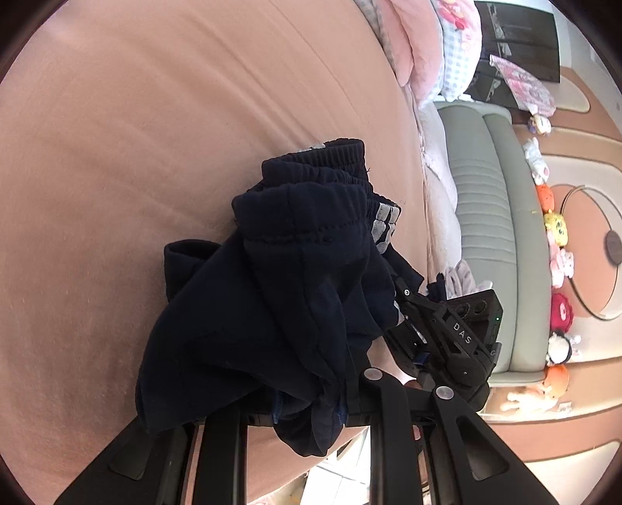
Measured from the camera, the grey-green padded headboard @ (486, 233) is 79.5cm away.
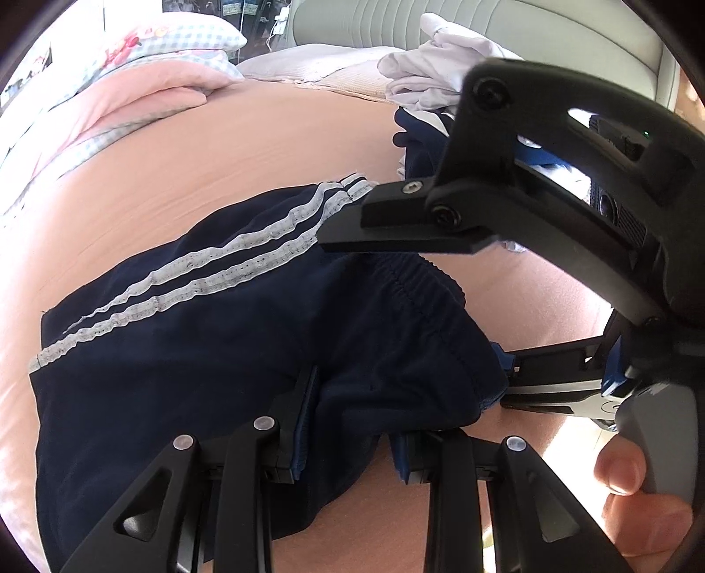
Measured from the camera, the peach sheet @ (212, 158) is 22.5cm away.
